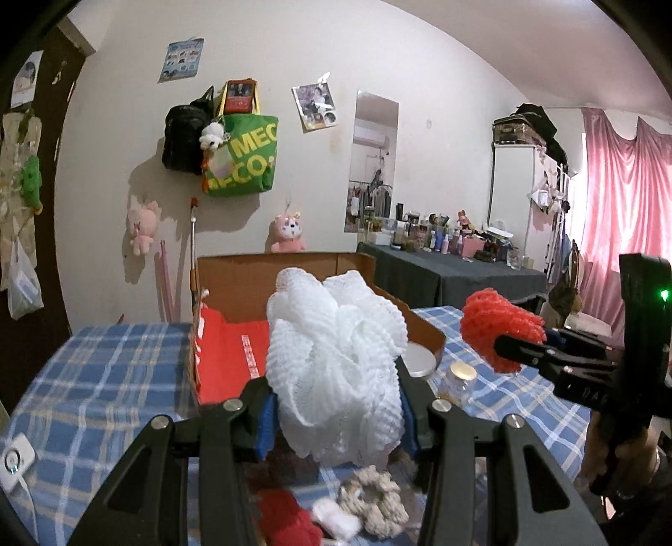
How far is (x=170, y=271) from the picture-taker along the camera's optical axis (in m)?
1.136

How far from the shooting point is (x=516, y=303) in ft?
4.080

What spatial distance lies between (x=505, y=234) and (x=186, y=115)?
2083 mm

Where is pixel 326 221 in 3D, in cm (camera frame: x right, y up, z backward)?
(-5.8, 38.5, -138.8)

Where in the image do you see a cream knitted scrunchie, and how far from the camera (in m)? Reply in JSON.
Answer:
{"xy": [374, 504], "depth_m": 0.161}

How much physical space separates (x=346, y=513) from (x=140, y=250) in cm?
127.9

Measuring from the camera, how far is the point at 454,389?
26.5 cm

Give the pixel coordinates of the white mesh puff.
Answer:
(336, 361)

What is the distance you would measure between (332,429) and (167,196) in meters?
1.347

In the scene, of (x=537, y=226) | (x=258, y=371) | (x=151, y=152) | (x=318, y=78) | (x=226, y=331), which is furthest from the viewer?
(x=537, y=226)

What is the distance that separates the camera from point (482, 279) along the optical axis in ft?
3.359

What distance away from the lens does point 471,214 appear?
180.1 cm

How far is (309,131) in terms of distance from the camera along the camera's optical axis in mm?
1171

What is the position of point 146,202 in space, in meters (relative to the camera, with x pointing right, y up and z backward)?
(-0.944, 0.445, -0.968)

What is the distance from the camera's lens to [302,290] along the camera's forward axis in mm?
109

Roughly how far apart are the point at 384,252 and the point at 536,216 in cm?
137.3

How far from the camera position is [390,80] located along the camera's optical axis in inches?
47.33

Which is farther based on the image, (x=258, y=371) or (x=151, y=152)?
(x=151, y=152)

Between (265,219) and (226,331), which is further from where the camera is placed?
(265,219)
